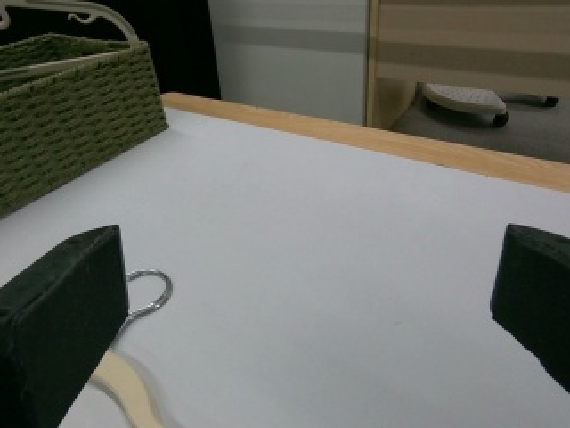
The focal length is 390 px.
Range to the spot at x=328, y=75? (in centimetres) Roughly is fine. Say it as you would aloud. one hundred fifty-five centimetres
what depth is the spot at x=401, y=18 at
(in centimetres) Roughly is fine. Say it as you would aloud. one hundred thirty-three centimetres
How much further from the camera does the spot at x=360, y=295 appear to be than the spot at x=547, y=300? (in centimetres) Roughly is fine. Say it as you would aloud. twenty-two centimetres
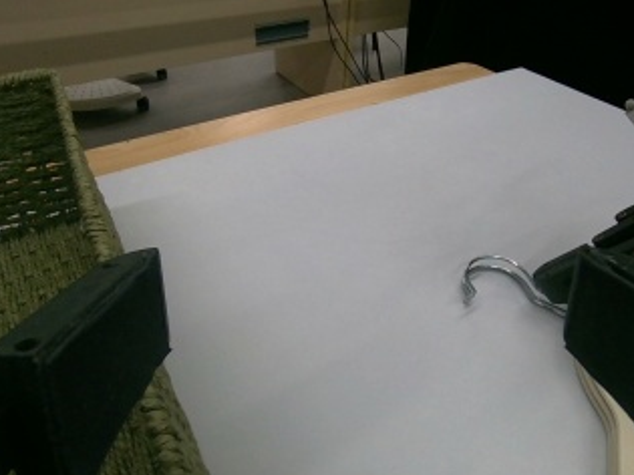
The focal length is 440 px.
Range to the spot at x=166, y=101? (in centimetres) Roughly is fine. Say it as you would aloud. one hundred eighty-eight centimetres
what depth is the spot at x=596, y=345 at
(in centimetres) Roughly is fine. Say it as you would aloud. nine centimetres
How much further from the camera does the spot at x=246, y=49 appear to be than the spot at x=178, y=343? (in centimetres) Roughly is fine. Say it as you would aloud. one hundred twenty centimetres
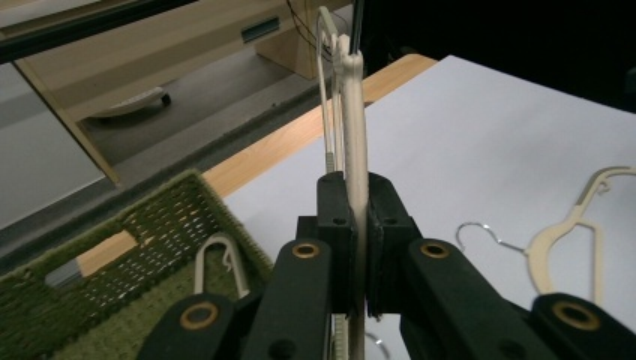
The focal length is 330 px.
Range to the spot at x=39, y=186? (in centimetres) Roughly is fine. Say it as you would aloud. one hundred nineteen centimetres
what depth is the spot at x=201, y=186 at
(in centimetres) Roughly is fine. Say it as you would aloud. thirty-five centimetres
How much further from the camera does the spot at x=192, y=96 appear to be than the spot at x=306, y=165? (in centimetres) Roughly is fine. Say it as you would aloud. one hundred thirty-one centimetres
